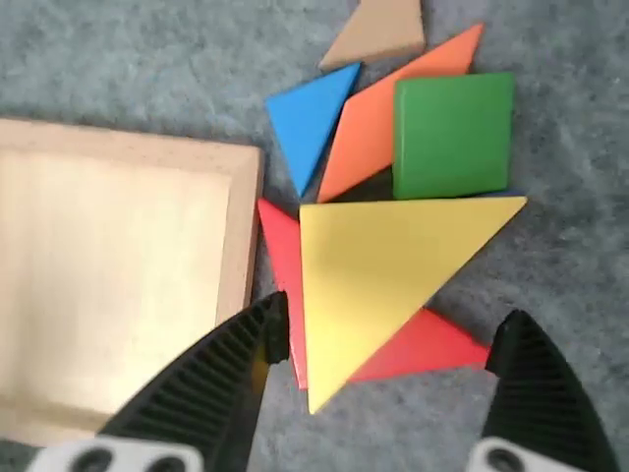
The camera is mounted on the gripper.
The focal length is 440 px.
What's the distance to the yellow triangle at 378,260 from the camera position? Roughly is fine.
Around 14 cm
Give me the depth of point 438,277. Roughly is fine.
Around 13 cm
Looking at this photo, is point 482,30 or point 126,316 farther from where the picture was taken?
Point 126,316
